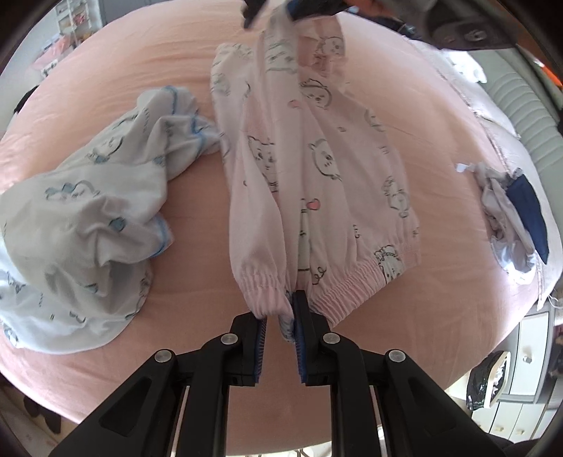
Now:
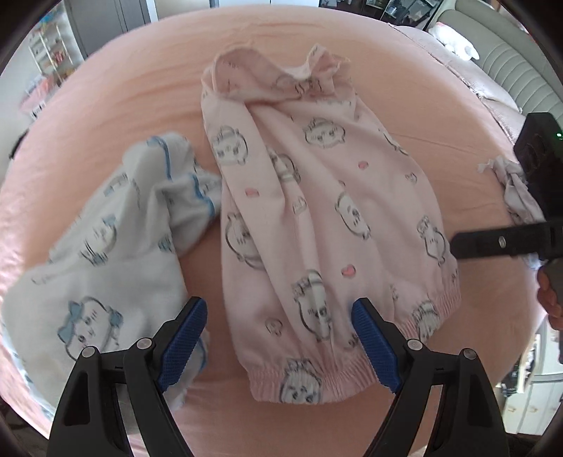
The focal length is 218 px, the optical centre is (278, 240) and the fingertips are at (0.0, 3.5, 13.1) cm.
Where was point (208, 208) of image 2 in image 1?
[199, 140]
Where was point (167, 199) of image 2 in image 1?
[168, 132]
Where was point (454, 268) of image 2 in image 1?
[416, 226]
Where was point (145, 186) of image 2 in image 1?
[154, 116]
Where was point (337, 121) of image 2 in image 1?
[330, 87]
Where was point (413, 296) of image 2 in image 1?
[375, 238]
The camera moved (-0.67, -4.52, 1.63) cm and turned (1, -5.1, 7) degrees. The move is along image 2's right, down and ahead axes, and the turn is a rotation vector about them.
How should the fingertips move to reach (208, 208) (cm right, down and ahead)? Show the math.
Match in image 1: (199, 140)
Lens distortion: too large to triangulate
Depth by eye ≈ 14.6 cm
Right of the camera ≈ -4.9 cm
Down from the camera ≈ -2.2 cm
Offset = (right, down, depth) - fingertips = (-4.9, -2.2, 14.6) - (0.0, 3.5, 13.1) = (-4.9, -5.7, 1.5) cm
If I closed now, would that point be between the fingertips? no
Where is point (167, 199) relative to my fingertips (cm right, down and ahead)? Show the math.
Match in image 1: (168, 132)
Lens distortion: too large to triangulate
Depth by eye ≈ 13.9 cm
Right of the camera ≈ -7.9 cm
Down from the camera ≈ -2.9 cm
Offset = (right, down, depth) - fingertips = (-7.9, -2.9, 13.9) - (0.0, 3.5, 13.1) = (-7.9, -6.4, 0.8) cm
If I closed now, would that point be between the fingertips? no
